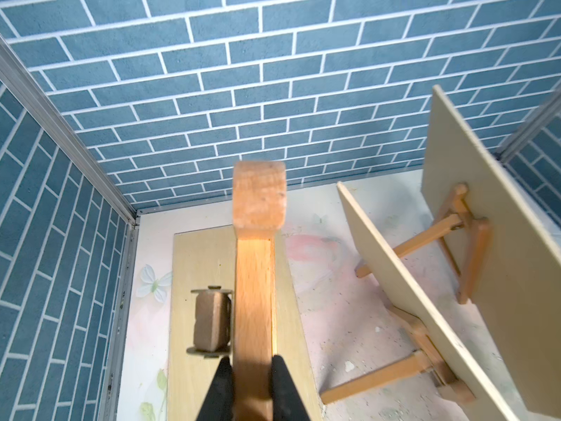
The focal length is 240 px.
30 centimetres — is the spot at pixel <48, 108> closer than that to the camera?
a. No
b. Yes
a

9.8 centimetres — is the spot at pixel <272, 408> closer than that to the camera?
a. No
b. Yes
b

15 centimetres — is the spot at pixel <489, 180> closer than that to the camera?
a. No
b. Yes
a

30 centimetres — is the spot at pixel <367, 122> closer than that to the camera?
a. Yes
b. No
b

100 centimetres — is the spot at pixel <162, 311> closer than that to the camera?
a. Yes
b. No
a

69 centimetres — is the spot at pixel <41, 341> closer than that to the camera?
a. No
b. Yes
b

